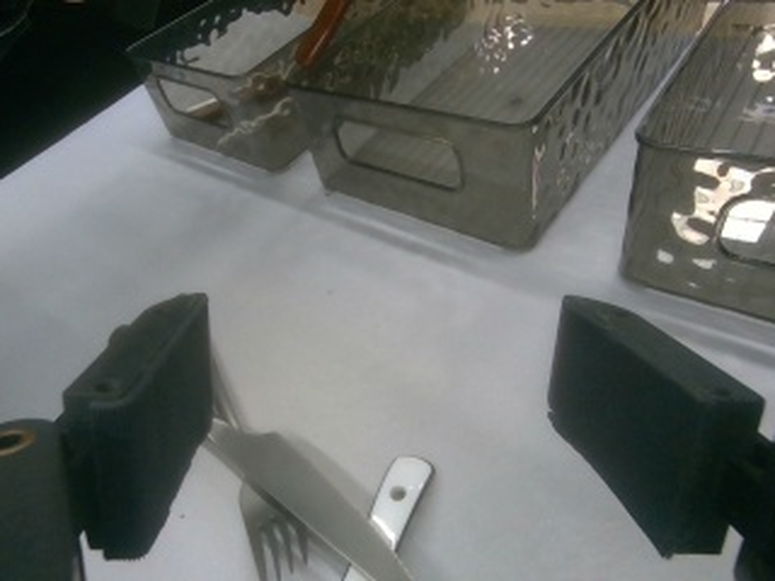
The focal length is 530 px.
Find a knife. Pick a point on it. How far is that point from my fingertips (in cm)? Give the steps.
Where the fingertips would meet: at (375, 321), depth ≈ 11.2 cm
Knife: at (260, 456), depth ≈ 22.2 cm
Forward = object depth − fingertip depth = 22.2 − 11.2 = 11.0 cm
Right of the fingertips ≈ -4.0 cm
Down from the fingertips ≈ 6.3 cm
Distance = √(forward² + right² + down²) = √(11.0² + (-4.0)² + 6.3²) = 13.3 cm
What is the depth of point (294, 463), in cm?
21.5
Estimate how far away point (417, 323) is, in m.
0.263
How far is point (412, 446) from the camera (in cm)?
22.1
